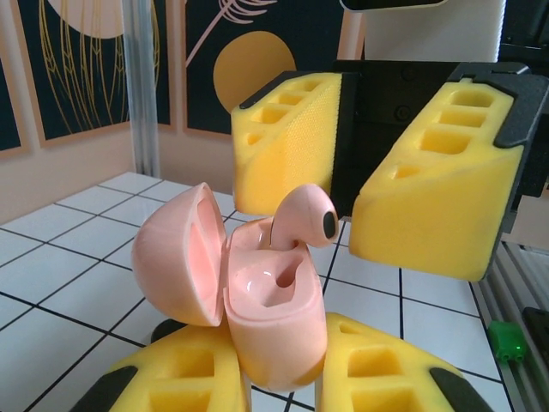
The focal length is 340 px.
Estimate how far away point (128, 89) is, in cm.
72.4
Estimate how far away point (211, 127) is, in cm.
73.9
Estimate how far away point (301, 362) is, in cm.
6.5
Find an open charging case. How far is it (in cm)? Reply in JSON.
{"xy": [274, 318], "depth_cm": 6.2}
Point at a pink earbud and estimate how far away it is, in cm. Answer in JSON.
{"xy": [304, 215], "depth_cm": 7.8}
